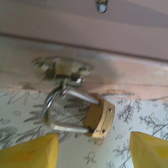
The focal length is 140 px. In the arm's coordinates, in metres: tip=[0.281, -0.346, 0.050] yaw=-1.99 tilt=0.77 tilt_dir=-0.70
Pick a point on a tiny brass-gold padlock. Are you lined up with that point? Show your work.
Tiny brass-gold padlock: pixel (101, 117)
Spot straight below the gripper: (89, 138)
Offset right in the picture ≈ 0.007 m
Offset up in the picture ≈ 0.015 m
Picture right, in the arm's axes = (cos(yaw), sin(yaw)) = (cos(-1.99), sin(-1.99)) = (-0.407, -0.913)
Picture up, in the arm's axes = (-sin(yaw), cos(yaw)) = (0.913, -0.407)
Move = offset right × picture right + offset up × picture up = 0.007 × (-0.407, -0.913) + 0.015 × (0.913, -0.407) = (0.011, -0.012) m
Target = tip + move = (0.281, -0.346) + (0.011, -0.012) = (0.292, -0.358) m
Distance to move = √(0.011² + (-0.012)²) = 0.016 m
Lined up (within 0.02 m)? 0.016 < 0.02, so yes
